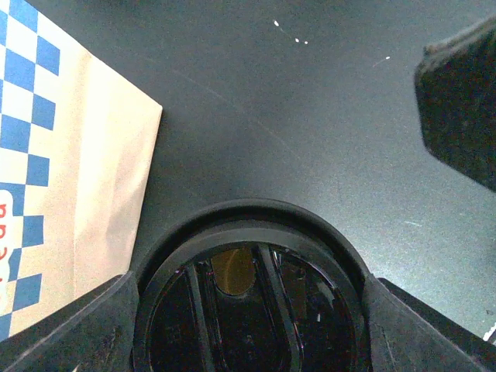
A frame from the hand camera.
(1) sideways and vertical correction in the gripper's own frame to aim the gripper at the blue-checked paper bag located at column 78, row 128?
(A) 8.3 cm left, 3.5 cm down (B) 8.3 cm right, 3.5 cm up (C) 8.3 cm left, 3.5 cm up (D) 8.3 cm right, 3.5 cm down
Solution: (C) 8.3 cm left, 3.5 cm up
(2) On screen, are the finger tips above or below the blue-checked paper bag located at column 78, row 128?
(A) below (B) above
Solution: (A) below
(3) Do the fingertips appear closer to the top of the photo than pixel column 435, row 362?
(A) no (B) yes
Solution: (B) yes
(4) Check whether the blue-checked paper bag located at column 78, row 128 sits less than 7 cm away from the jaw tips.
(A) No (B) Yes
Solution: (A) No
